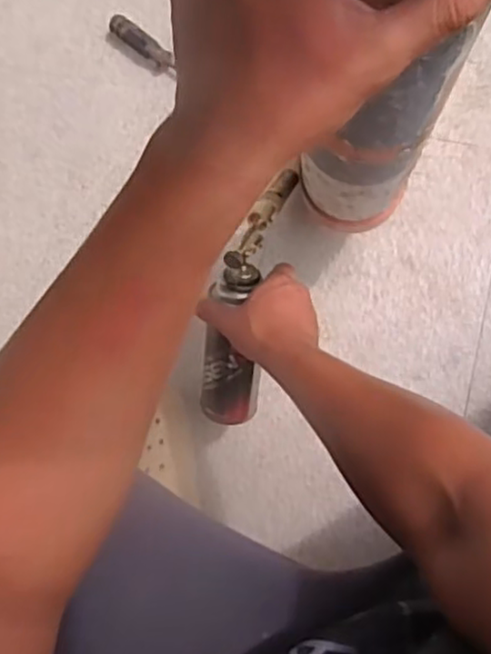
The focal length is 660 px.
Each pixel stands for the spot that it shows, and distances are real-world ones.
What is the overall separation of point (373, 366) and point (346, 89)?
609mm

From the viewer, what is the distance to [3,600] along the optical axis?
300mm

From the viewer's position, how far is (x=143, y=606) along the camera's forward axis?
16.97 inches

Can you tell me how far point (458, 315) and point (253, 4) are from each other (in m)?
0.646

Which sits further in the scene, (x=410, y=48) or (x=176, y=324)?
(x=176, y=324)

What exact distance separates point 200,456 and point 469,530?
1.795ft

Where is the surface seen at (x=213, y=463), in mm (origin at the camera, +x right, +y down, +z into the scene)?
(-40, 175, 861)

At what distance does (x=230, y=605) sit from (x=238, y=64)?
1.150 ft

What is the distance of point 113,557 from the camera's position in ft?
1.430

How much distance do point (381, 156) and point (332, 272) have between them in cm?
39.9

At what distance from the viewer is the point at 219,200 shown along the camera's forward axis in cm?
28.2

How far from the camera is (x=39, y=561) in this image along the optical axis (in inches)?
12.18

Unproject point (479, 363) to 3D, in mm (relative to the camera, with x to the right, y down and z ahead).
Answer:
(296, 46, 814)

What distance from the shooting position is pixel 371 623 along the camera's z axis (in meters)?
0.416

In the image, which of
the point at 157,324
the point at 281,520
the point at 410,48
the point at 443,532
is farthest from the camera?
the point at 281,520

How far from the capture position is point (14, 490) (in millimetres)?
304

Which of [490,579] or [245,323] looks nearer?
[490,579]

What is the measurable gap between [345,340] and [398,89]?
0.514 m

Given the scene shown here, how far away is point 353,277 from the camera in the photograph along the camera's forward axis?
2.821 ft

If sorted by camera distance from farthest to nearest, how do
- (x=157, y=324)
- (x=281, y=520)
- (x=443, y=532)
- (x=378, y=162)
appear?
(x=281, y=520), (x=378, y=162), (x=443, y=532), (x=157, y=324)

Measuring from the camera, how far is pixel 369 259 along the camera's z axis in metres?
0.858

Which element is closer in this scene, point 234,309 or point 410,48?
point 410,48

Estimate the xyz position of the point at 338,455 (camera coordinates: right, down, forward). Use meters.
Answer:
(0.069, 0.094, 0.485)
